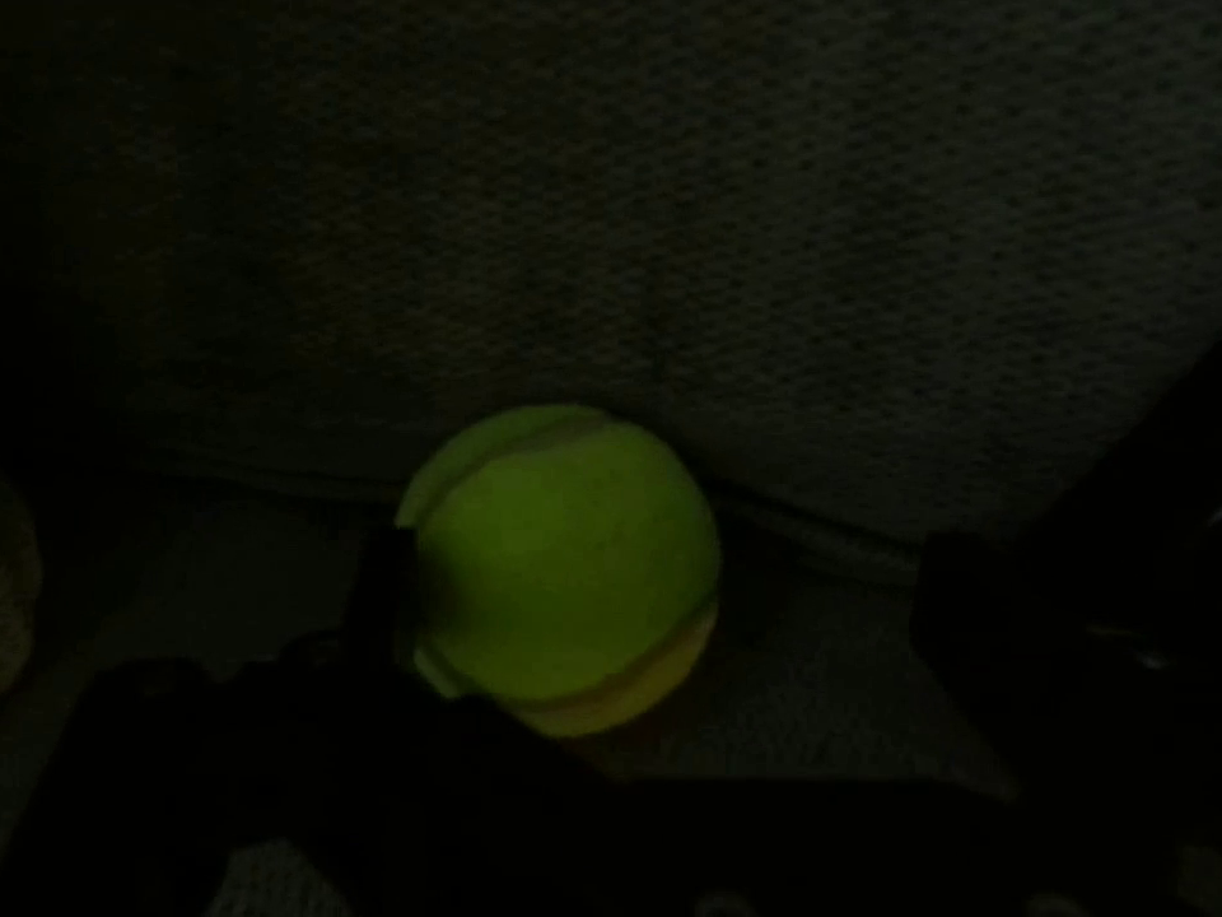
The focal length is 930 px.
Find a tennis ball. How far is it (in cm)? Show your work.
Location: (558, 513)
Edge pixels: (542, 405), (581, 734)
Span in pixels = sqrt((581 - 542)^2 + (734 - 405)^2) = 331 px
Real span ≈ 5.9 cm
Depth = focal length * real span / span in pixels = 930 * 5.9 / 331 = 16.6 cm
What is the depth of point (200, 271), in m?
0.181
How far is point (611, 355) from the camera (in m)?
0.169
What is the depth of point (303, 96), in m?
0.159
